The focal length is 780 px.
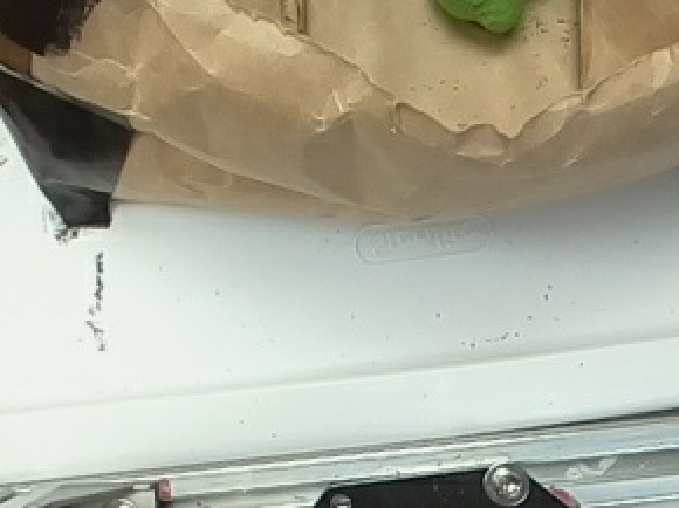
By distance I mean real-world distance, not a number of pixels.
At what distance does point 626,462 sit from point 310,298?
129 millimetres

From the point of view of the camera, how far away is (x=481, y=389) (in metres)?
0.273

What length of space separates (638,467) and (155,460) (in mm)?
173

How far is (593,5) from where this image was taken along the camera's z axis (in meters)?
0.297

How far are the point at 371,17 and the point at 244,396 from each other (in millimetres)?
146

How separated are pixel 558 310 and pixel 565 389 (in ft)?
0.095

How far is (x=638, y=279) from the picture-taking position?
0.935ft

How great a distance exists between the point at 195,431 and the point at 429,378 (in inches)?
3.34

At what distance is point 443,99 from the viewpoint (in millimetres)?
291

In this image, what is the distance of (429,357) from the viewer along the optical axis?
0.275m

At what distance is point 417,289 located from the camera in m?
0.279

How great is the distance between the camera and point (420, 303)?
278mm

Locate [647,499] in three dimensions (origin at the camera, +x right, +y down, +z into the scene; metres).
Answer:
(0.112, 0.088, 0.270)

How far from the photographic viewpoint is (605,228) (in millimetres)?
287

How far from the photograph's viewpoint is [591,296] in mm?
283

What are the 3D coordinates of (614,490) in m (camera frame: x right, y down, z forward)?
(0.099, 0.083, 0.268)

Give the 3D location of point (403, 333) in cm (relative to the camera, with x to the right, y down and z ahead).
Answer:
(2.3, 2.8, 27.6)

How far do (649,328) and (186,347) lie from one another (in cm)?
16.8
